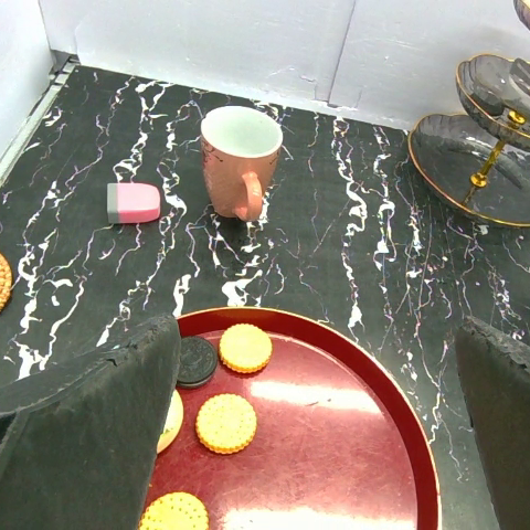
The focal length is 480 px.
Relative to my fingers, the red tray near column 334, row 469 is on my right.
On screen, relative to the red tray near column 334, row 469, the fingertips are higher.
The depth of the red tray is 39 centimetres.
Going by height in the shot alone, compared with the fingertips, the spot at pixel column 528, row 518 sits lower.
